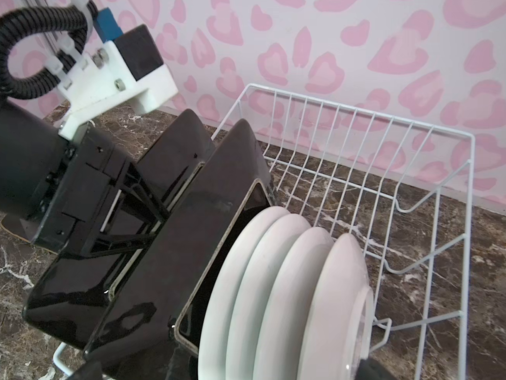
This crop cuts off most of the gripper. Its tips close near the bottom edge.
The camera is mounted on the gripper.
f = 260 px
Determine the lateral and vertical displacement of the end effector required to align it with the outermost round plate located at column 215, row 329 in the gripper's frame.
0.6 centimetres to the left / 4.4 centimetres down

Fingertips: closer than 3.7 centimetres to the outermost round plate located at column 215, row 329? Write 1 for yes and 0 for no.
0

